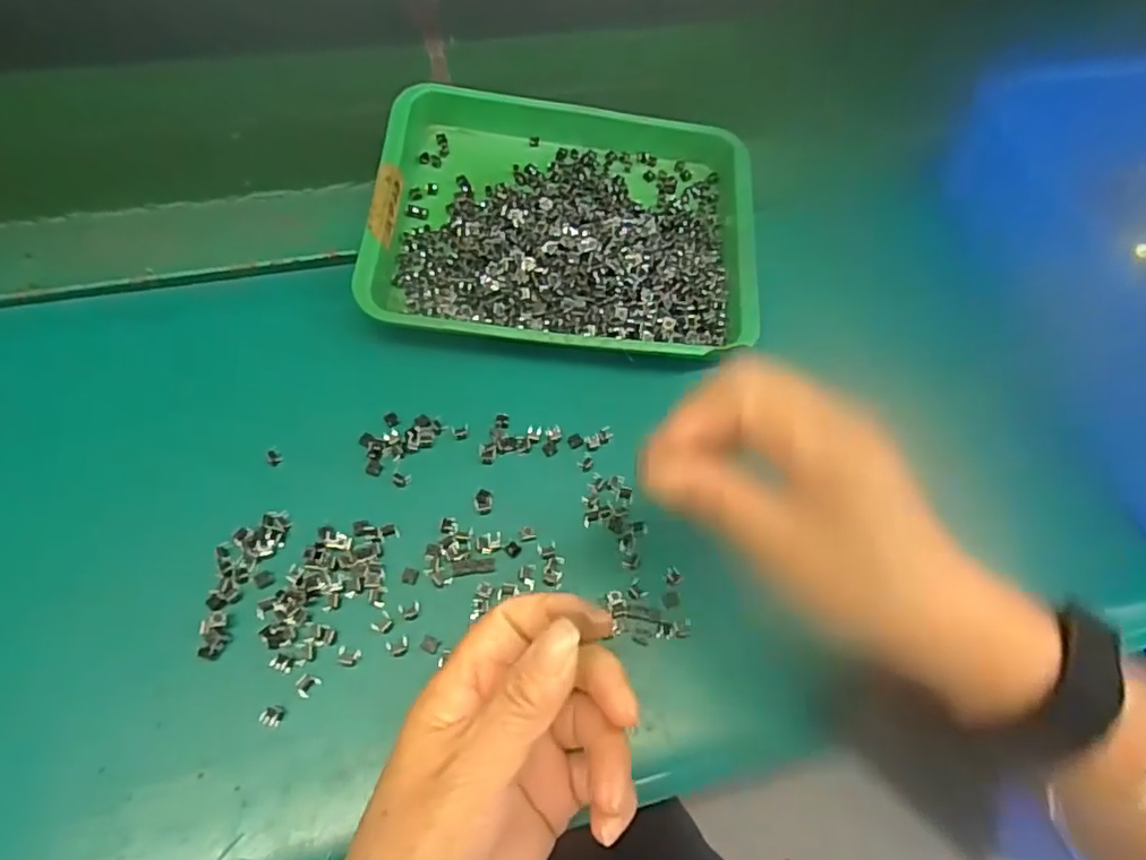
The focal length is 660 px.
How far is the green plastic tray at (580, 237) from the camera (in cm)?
38.4
